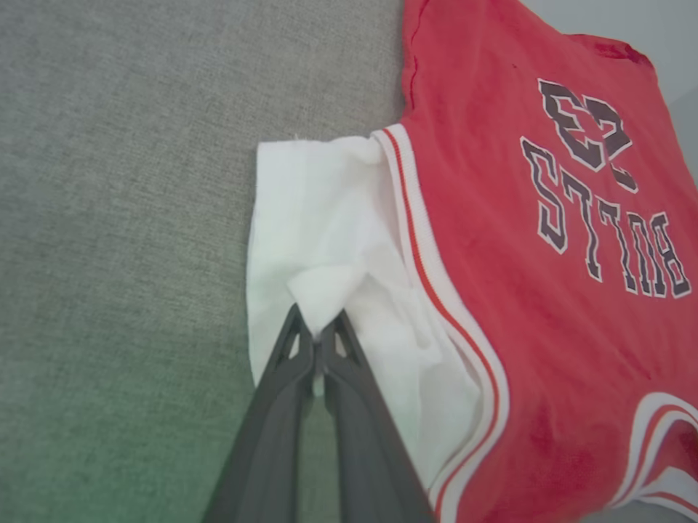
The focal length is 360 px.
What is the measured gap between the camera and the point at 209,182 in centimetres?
11.8

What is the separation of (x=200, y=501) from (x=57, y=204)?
0.312 ft

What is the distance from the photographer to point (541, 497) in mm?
135

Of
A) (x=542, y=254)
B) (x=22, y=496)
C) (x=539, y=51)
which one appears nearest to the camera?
(x=22, y=496)

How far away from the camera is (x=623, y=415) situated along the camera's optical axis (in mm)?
160

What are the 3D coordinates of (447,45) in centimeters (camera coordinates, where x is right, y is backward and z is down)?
(5.2, -18.6, -11.4)

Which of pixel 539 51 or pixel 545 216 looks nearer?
pixel 545 216

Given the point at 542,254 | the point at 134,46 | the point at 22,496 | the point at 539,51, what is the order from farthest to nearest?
the point at 539,51, the point at 542,254, the point at 134,46, the point at 22,496

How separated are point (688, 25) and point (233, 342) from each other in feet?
2.50

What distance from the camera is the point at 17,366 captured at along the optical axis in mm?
86

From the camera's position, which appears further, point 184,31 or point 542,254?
point 542,254

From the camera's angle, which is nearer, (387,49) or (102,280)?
(102,280)

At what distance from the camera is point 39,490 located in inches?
3.25

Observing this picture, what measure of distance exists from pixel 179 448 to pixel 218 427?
0.45 inches

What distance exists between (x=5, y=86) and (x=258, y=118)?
3.21 inches

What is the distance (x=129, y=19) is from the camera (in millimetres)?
125

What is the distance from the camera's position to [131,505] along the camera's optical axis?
90 millimetres

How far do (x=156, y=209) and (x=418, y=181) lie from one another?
0.10 meters

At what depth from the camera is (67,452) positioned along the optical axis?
87 mm

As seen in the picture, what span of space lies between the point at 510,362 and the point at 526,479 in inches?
1.68

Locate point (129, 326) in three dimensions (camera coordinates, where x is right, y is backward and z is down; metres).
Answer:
(-0.063, -0.098, 0.019)

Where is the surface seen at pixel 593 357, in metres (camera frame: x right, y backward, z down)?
(0.107, -0.162, 0.042)

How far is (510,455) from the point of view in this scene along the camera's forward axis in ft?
0.43
